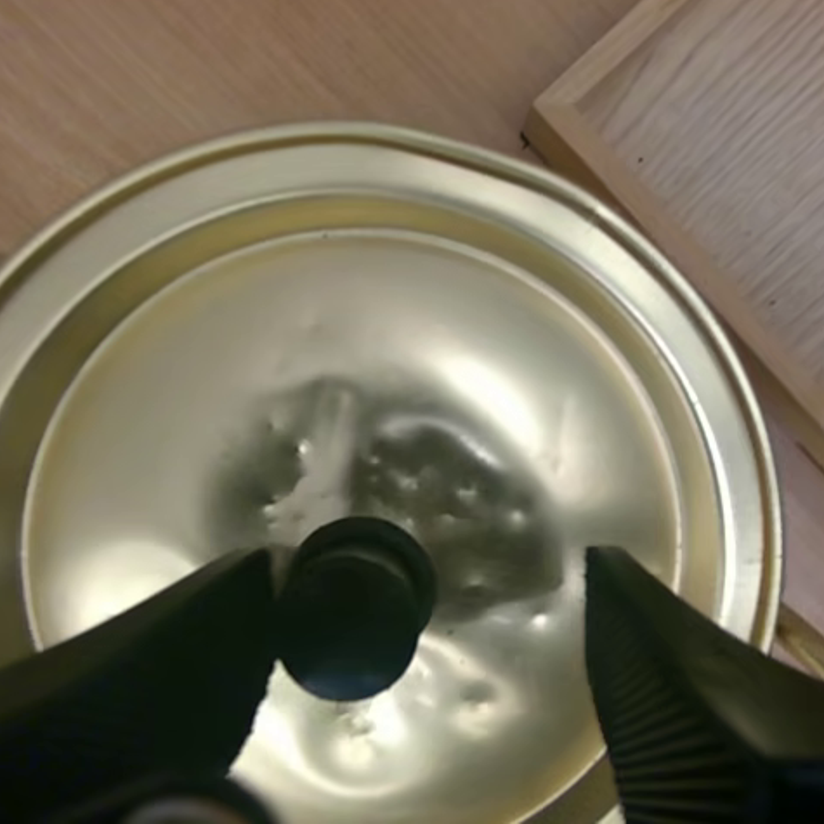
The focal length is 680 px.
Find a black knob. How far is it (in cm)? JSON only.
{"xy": [354, 606], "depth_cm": 11.0}
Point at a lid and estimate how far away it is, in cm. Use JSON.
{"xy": [297, 328], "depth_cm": 13.7}
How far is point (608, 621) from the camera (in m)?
0.109
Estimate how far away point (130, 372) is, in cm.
13.5
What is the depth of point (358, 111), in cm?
19.9
